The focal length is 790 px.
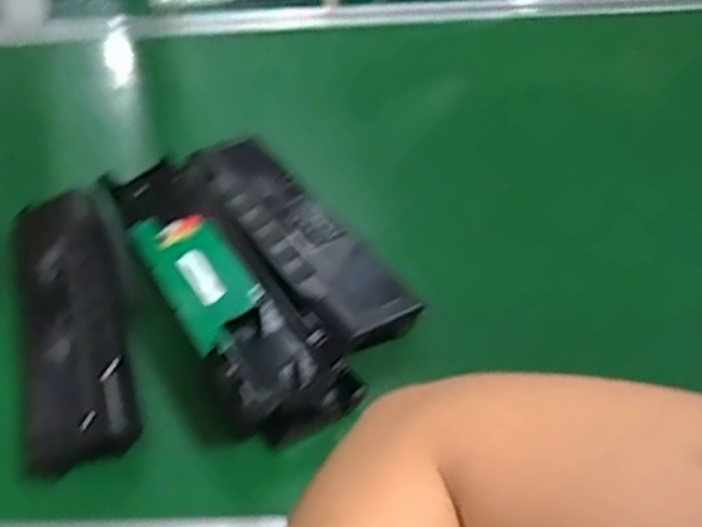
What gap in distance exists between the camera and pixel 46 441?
1.459ft

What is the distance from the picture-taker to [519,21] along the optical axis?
906 millimetres

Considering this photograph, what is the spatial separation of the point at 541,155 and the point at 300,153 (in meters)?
0.497

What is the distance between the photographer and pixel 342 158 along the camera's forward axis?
1074mm

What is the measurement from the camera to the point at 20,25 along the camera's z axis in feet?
3.034

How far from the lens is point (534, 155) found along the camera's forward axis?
624 millimetres

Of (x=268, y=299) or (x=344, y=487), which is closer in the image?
(x=344, y=487)

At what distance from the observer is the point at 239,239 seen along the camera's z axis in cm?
57.3

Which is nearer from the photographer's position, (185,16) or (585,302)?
(585,302)

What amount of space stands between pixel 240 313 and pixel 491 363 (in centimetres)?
30.6

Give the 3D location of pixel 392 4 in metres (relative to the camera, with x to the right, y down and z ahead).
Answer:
(0.043, -0.287, 0.923)

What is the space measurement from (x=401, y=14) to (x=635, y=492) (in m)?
0.779

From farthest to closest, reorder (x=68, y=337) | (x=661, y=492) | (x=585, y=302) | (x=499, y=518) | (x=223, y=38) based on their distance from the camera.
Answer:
(x=223, y=38) > (x=585, y=302) > (x=68, y=337) > (x=499, y=518) > (x=661, y=492)

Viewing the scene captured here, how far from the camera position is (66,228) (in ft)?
1.927

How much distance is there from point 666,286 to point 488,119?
451 millimetres

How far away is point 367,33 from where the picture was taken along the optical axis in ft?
3.056

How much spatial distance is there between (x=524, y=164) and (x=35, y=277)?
378 millimetres

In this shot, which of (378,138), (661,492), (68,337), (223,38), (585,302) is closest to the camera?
(661,492)

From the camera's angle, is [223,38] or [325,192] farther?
[325,192]

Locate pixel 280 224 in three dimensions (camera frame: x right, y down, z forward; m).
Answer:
(-0.053, -0.028, 0.595)

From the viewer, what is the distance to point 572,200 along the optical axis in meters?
0.626

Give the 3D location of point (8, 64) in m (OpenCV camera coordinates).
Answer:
(-0.332, -0.192, 0.759)

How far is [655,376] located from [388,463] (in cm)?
45.7
